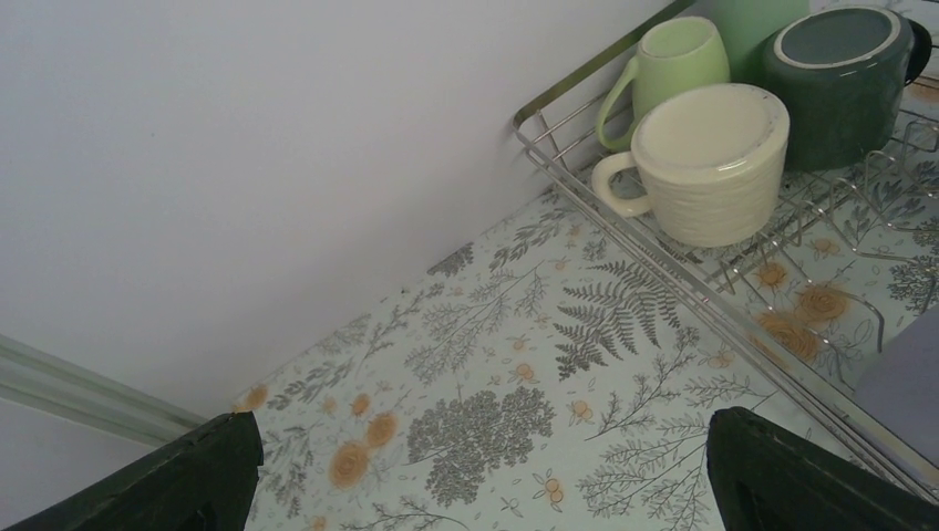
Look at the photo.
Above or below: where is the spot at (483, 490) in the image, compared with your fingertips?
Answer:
Below.
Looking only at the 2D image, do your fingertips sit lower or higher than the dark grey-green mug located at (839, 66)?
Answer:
Lower.
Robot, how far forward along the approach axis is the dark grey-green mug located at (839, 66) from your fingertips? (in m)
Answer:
0.273 m.
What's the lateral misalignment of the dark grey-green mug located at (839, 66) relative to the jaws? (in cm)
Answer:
Right 23.9 cm.
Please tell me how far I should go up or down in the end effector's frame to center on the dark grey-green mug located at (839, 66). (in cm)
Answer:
Up 5.7 cm.
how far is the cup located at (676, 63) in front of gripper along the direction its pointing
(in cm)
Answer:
33.2 cm.
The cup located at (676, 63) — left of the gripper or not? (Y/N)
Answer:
N.
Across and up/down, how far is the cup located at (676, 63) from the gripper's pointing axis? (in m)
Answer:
Right 0.153 m / up 0.057 m.
